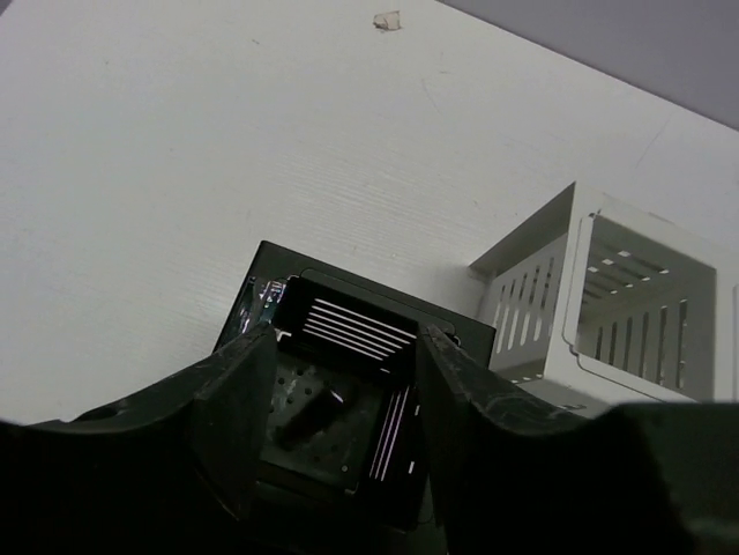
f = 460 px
I'd like the distance from the camera to the spot at (289, 491). Report lengths in centimetres. Roughly is fine.

16 cm

From where this photo was taken, how far away is the spot at (87, 98) in centimetres? Roughly is fine.

33 cm

Is the spot at (331, 340) set back farther from the camera than the spot at (494, 116)? Write 1 for yes and 0 for no.

0

What's the distance from my viewpoint to the spot at (626, 190) in centimetres? Roughly is fine.

41 cm

